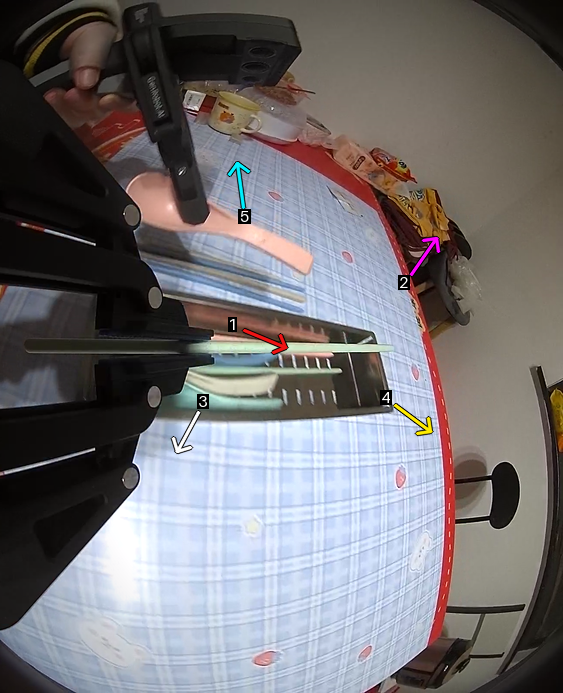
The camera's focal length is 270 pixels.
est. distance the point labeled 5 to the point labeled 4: 562 mm
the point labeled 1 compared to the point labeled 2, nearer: the point labeled 1
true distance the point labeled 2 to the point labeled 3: 1086 mm
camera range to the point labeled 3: 179 mm
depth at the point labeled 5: 394 mm
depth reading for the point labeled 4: 359 mm
